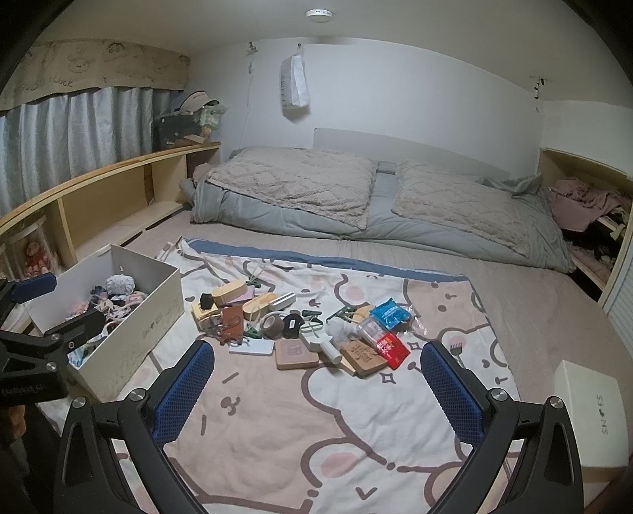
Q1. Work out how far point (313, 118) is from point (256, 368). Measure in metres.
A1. 1.214 m

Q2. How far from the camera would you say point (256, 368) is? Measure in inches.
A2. 15.3 in

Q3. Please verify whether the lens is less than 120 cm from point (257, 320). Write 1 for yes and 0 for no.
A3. 1

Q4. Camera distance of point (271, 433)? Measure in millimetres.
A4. 283 mm

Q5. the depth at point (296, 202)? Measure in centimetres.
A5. 92.9 cm

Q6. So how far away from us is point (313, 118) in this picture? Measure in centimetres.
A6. 110.9 cm

